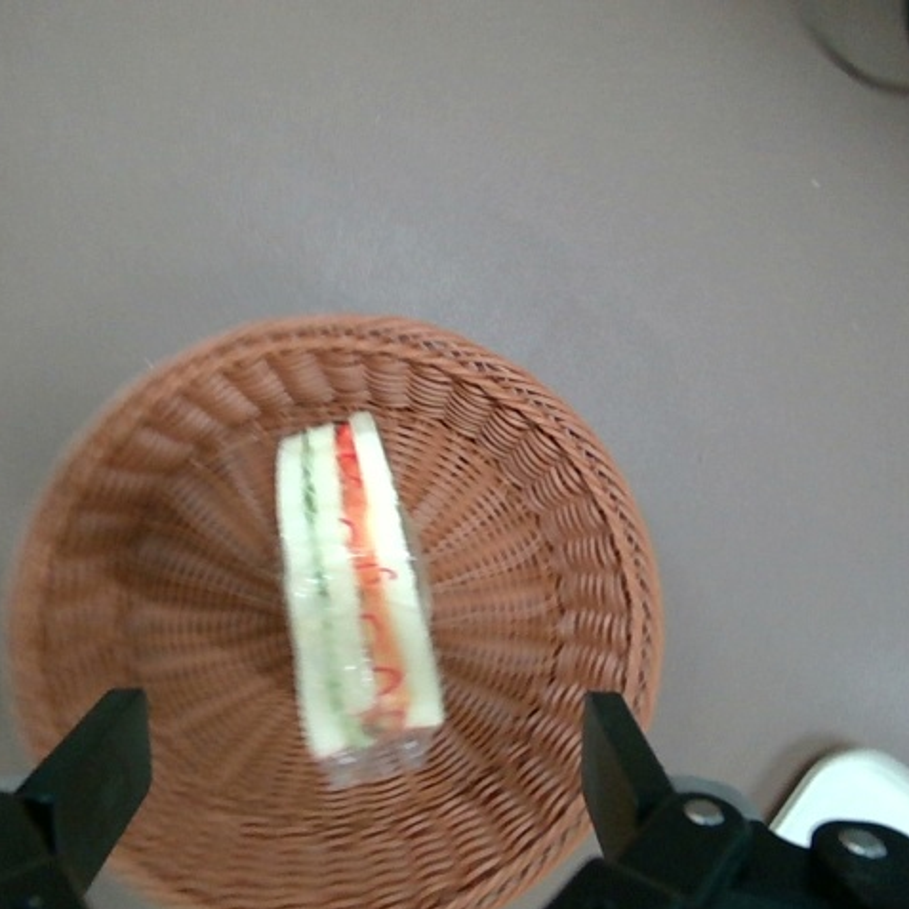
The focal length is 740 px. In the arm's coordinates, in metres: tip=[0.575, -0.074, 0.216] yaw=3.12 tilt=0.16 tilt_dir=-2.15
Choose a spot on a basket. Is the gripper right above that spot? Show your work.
Basket: pixel (147, 589)
Where the gripper would land: (367, 599)
Offset right in the picture: about -0.108 m
Offset up in the picture: about -0.013 m
Picture right, in the arm's axes = (cos(yaw), sin(yaw)) = (cos(3.12), sin(3.12)) = (-1.000, 0.022)
Picture up, in the arm's axes = (-sin(yaw), cos(yaw)) = (-0.022, -1.000)
Move = offset right * picture right + offset up * picture up = -0.108 * (-1.000, 0.022) + (-0.013) * (-0.022, -1.000) = (0.108, 0.011) m
New position = tip + move = (0.575, -0.074) + (0.108, 0.011) = (0.683, -0.063) m
Distance to move = sqrt(0.108^2 + 0.011^2) = 0.109 m
Lined up (within 0.02 m)? 0.109 >= 0.02, so no
